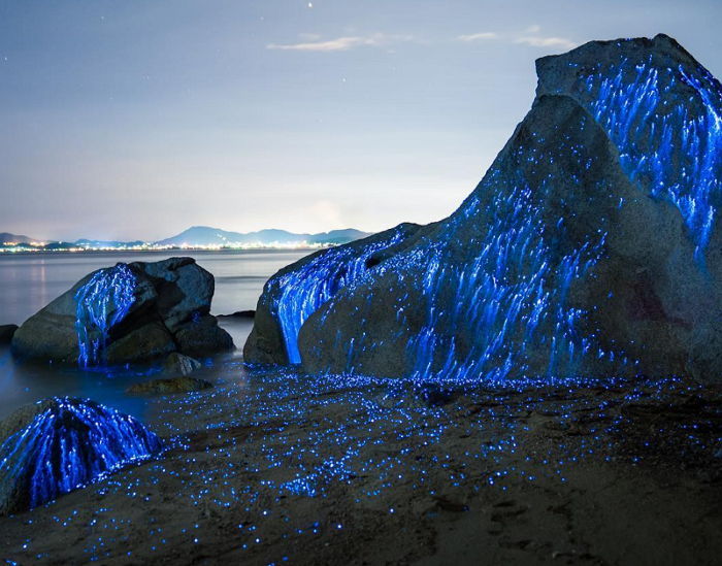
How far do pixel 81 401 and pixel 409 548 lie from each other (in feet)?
9.19

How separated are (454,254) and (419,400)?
87.9 inches

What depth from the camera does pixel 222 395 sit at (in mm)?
6648

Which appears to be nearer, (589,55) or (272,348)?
(589,55)

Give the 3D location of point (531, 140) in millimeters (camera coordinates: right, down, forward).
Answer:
(1703, -1420, 6625)

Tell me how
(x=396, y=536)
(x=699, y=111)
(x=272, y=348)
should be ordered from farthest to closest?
(x=272, y=348) > (x=699, y=111) > (x=396, y=536)

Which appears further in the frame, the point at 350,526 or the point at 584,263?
the point at 584,263

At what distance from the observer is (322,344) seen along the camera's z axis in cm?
729

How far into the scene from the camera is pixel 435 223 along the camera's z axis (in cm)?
799

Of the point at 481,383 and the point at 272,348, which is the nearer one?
the point at 481,383

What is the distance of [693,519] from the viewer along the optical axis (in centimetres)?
262

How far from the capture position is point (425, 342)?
21.4 ft

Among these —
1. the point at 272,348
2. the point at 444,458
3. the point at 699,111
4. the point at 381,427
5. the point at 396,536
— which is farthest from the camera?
the point at 272,348

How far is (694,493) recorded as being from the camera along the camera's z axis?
2.83 metres

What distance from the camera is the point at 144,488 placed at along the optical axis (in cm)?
380

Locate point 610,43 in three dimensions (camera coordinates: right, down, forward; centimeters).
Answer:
(232, -223, 618)

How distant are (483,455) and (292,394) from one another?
2936 millimetres

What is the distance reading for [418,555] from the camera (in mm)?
2652

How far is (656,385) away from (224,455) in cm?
322

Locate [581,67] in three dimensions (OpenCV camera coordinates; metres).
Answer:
(2.08, -2.04, 6.28)

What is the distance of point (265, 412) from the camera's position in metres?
5.52

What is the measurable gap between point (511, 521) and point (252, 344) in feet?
21.6

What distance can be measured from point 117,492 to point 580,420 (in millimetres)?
2785
